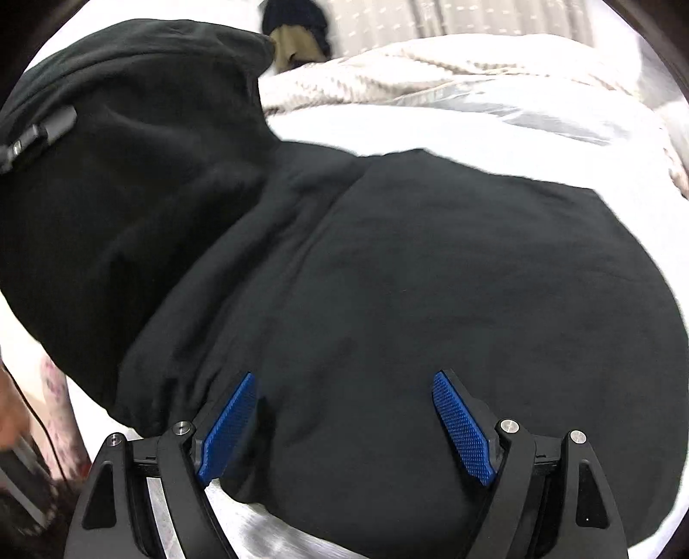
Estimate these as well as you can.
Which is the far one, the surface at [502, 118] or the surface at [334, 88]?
the surface at [334, 88]
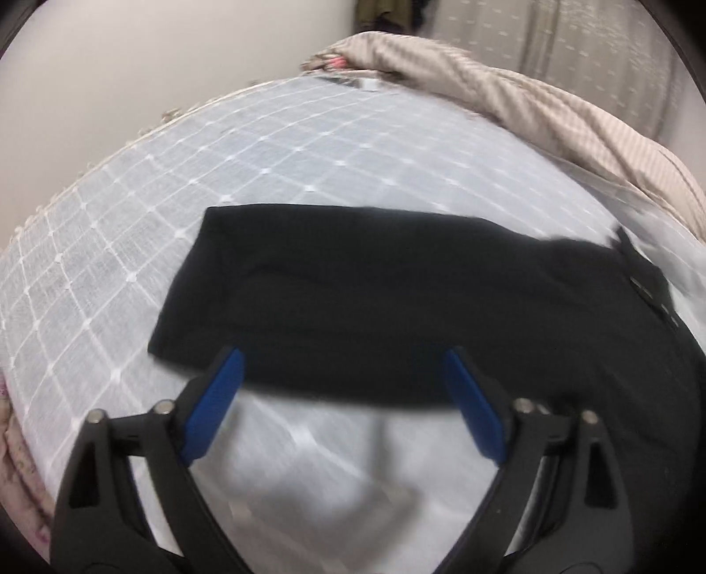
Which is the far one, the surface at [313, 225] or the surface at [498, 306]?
the surface at [313, 225]
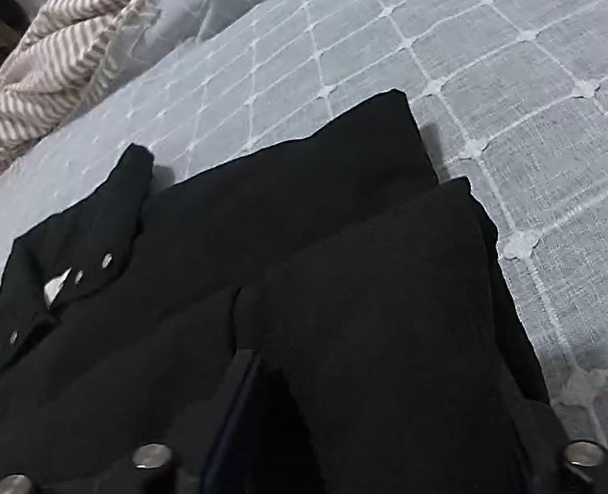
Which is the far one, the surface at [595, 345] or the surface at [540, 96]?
the surface at [540, 96]
